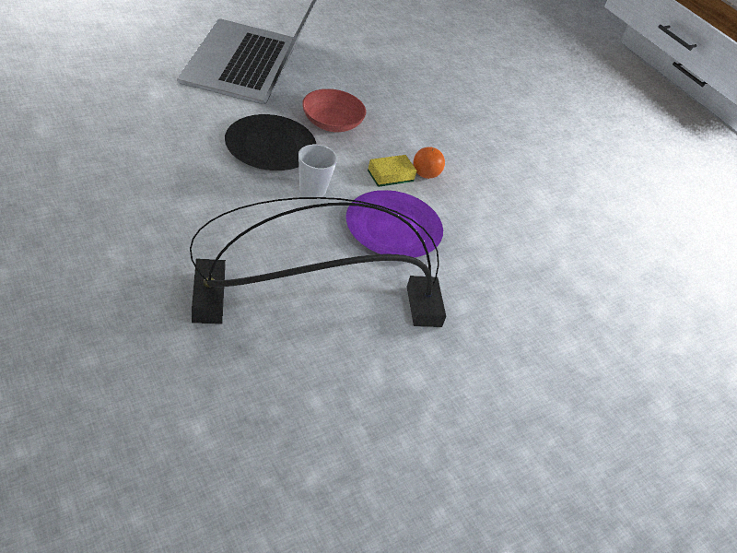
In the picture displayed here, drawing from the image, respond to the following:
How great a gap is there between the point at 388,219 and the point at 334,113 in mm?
405

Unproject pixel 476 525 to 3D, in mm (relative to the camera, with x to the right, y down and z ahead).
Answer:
(175, 403, 1187)

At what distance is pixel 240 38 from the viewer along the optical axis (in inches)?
81.00

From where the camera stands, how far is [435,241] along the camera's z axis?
1.614 metres

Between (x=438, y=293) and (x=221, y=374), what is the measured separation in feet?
1.506

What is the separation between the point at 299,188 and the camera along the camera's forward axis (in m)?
1.673

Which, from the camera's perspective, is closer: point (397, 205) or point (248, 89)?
point (397, 205)

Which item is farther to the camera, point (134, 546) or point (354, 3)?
point (354, 3)

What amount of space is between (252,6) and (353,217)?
0.956 m

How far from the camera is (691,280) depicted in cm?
169.9

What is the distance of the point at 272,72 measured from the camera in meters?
1.967

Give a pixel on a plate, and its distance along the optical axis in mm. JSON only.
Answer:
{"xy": [390, 229], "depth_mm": 1633}

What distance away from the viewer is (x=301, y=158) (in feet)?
5.367

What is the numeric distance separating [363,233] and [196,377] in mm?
505

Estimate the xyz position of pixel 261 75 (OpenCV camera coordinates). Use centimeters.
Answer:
(-28.5, -53.5, 194.9)

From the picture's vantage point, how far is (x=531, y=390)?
1.396 meters

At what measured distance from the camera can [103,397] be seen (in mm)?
1228

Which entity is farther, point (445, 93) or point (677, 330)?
point (445, 93)
